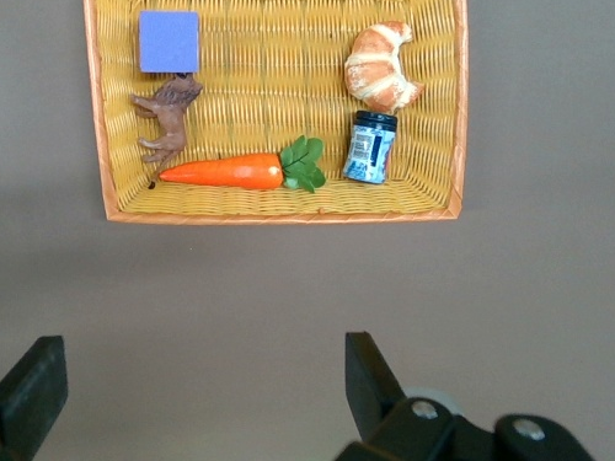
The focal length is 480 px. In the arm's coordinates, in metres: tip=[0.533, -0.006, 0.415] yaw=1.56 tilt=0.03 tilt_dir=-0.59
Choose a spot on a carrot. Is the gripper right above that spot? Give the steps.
Carrot: pixel (292, 169)
Spot straight below the gripper: (231, 173)
Error right in the picture ≈ 0.069 m
Error up in the picture ≈ 0.005 m
Picture right, in the arm's axes = (cos(yaw), sin(yaw)) = (cos(1.56), sin(1.56)) = (0.011, 1.000)
Picture up, in the arm's axes = (-sin(yaw), cos(yaw)) = (-1.000, 0.011)
Move = error right × picture right + error up × picture up = 0.069 × (0.011, 1.000) + 0.005 × (-1.000, 0.011) = (-0.004, 0.069) m
Goal = tip + move = (0.533, -0.006) + (-0.004, 0.069) = (0.529, 0.063) m
Distance to move = √((-0.004)² + 0.069²) = 0.069 m
Lined up (within 0.02 m)? 0.069 ≥ 0.02, so no
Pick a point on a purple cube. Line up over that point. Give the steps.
Purple cube: pixel (169, 31)
Spot straight below the gripper: (231, 173)
Error right in the picture ≈ -0.061 m
Error up in the picture ≈ 0.153 m
Picture right, in the arm's axes = (cos(yaw), sin(yaw)) = (cos(1.56), sin(1.56)) = (0.011, 1.000)
Picture up, in the arm's axes = (-sin(yaw), cos(yaw)) = (-1.000, 0.011)
Move = error right × picture right + error up × picture up = -0.061 × (0.011, 1.000) + 0.153 × (-1.000, 0.011) = (-0.154, -0.059) m
Goal = tip + move = (0.533, -0.006) + (-0.154, -0.059) = (0.379, -0.065) m
Distance to move = √((-0.154)² + (-0.059)²) = 0.165 m
Lined up before moving (within 0.02 m)? 0.165 ≥ 0.02, so no
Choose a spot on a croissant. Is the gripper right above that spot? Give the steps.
Croissant: pixel (376, 80)
Spot straight below the gripper: (231, 173)
Error right in the picture ≈ 0.159 m
Error up in the picture ≈ 0.103 m
Picture right, in the arm's axes = (cos(yaw), sin(yaw)) = (cos(1.56), sin(1.56)) = (0.011, 1.000)
Picture up, in the arm's axes = (-sin(yaw), cos(yaw)) = (-1.000, 0.011)
Move = error right × picture right + error up × picture up = 0.159 × (0.011, 1.000) + 0.103 × (-1.000, 0.011) = (-0.101, 0.160) m
Goal = tip + move = (0.533, -0.006) + (-0.101, 0.160) = (0.432, 0.154) m
Distance to move = √((-0.101)² + 0.160²) = 0.189 m
Lined up (within 0.02 m)? 0.189 ≥ 0.02, so no
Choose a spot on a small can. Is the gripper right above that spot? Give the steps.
Small can: pixel (374, 129)
Spot straight below the gripper: (231, 173)
Error right in the picture ≈ 0.158 m
Error up in the picture ≈ 0.050 m
Picture right, in the arm's axes = (cos(yaw), sin(yaw)) = (cos(1.56), sin(1.56)) = (0.011, 1.000)
Picture up, in the arm's axes = (-sin(yaw), cos(yaw)) = (-1.000, 0.011)
Move = error right × picture right + error up × picture up = 0.158 × (0.011, 1.000) + 0.050 × (-1.000, 0.011) = (-0.048, 0.159) m
Goal = tip + move = (0.533, -0.006) + (-0.048, 0.159) = (0.485, 0.153) m
Distance to move = √((-0.048)² + 0.159²) = 0.166 m
Lined up (within 0.02 m)? 0.166 ≥ 0.02, so no
